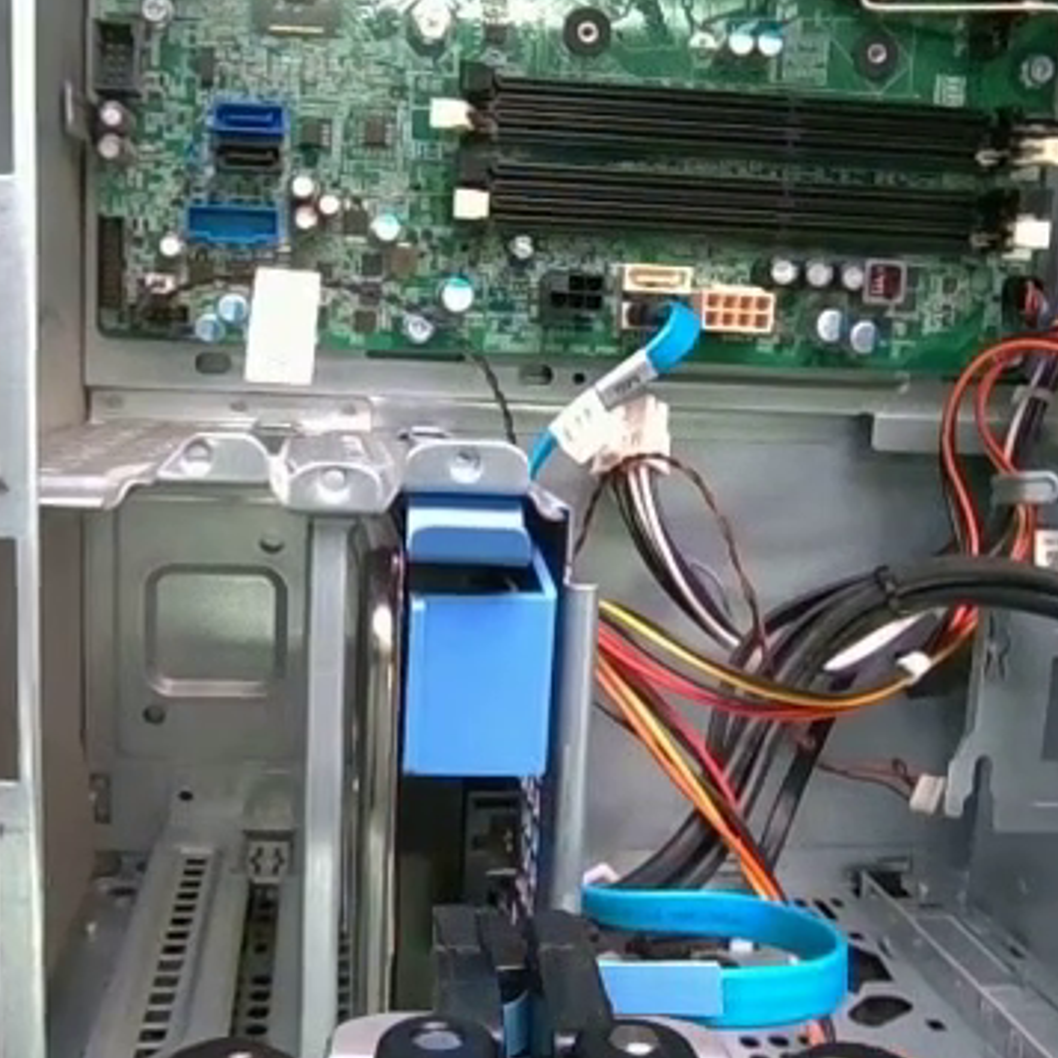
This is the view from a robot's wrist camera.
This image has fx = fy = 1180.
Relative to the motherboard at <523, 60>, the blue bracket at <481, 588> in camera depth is closer.
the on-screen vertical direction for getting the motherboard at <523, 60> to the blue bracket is down
